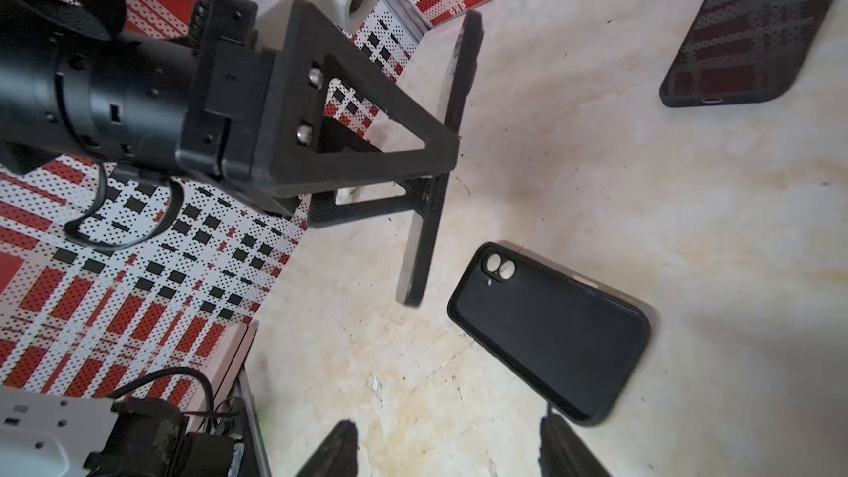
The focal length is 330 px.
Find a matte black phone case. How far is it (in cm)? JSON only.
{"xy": [567, 335], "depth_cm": 21.9}
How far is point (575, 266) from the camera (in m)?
0.241
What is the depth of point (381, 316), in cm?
36.5
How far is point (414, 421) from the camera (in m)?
0.274
